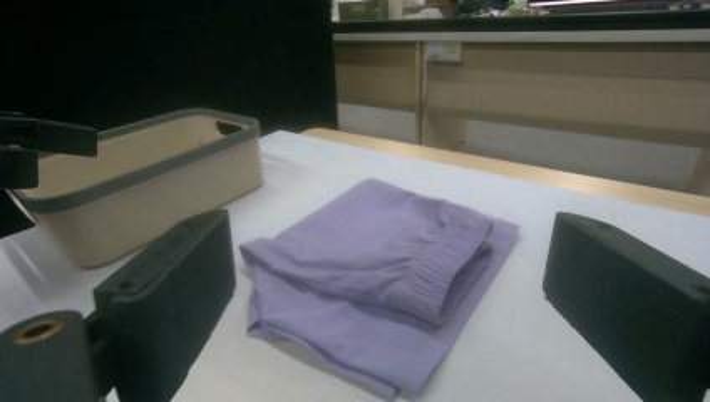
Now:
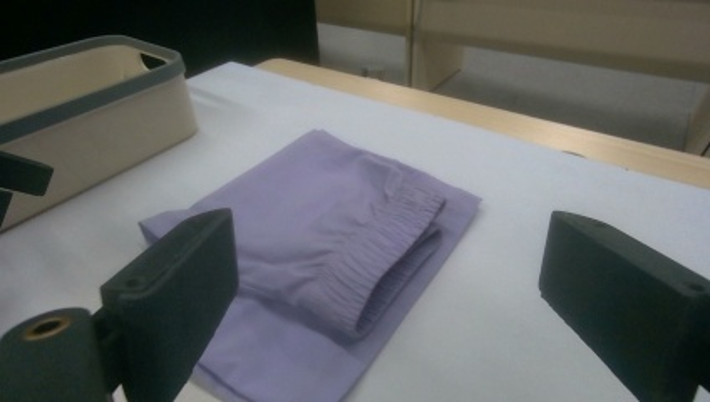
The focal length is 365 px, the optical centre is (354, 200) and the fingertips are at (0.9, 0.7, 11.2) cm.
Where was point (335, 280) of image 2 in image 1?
[418, 278]
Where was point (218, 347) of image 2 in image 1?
[323, 334]
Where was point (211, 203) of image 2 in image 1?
[295, 233]
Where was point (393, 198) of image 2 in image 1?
[448, 224]
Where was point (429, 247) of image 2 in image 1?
[483, 260]
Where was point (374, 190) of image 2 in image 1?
[430, 220]
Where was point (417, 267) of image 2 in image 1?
[476, 275]
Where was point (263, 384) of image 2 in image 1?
[368, 359]
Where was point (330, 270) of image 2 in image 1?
[413, 271]
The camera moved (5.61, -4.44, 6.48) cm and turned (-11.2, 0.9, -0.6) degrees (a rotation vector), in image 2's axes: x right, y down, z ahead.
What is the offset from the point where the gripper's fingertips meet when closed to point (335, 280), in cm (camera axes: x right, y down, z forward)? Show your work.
In image 1: (418, 278)
Lens distortion: small
Without the rotation = (418, 278) rotated by (11.2, -0.9, 0.6) degrees = (410, 206)
Disparity in x = 410 - 335 = 75 px
Pixels from centre = 410 - 354 = 56 px
Depth = (focal length * move right - pixels from centre * move ahead) / disparity = (365 * 5.61 - 56 * 6.48) / 75 = (2047.65 - 362.88) / 75 = 1684.77 / 75 = 22.5 cm
Right of the camera = (x - centre x) * depth / focal length = (335 - 354) * 22.5 / 365 = -1.2 cm
Down from the camera = (y - centre y) * depth / focal length = (280 - 200) * 22.5 / 365 = 4.9 cm
From the fingertips = (right, down, depth) - fingertips = (-1.2, 4.9, 22.5) - (0.9, 0.7, 11.2) = (-2.1, 4.2, 11.3) cm
Would closing now pinch that exact spot? no
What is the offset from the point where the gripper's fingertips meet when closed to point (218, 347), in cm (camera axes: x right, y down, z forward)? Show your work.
In image 1: (323, 334)
Lens distortion: small
Without the rotation = (323, 334) rotated by (11.2, -0.9, 0.6) degrees = (318, 257)
Disparity in x = 318 - 218 = 100 px
Pixels from centre = 318 - 354 = -36 px
Depth = (focal length * move right - pixels from centre * move ahead) / disparity = (365 * 5.61 - (-36) * 6.48) / 100 = (2047.65 - (-233.28)) / 100 = 2280.93 / 100 = 22.8 cm
Right of the camera = (x - centre x) * depth / focal length = (218 - 354) * 22.8 / 365 = -8.5 cm
Down from the camera = (y - centre y) * depth / focal length = (347 - 200) * 22.8 / 365 = 9.2 cm
From the fingertips = (right, down, depth) - fingertips = (-8.5, 9.2, 22.8) - (0.9, 0.7, 11.2) = (-9.4, 8.5, 11.6) cm
Would closing now pinch that exact spot? no
